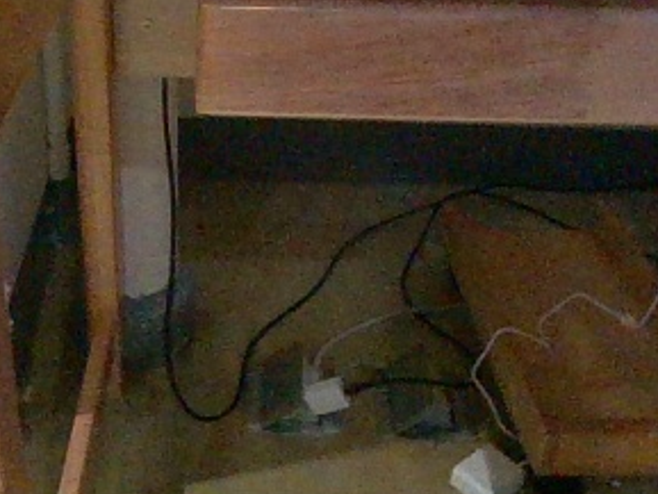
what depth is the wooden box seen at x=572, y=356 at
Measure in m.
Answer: Roughly 1.103 meters.
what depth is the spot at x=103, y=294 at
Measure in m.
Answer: Roughly 0.994 meters.
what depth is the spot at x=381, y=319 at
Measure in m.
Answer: Roughly 1.199 meters.
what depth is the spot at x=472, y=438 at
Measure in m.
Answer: Roughly 1.048 meters.
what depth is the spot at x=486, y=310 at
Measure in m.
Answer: Roughly 1.163 meters.
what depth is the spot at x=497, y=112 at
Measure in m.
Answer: Roughly 0.352 meters.
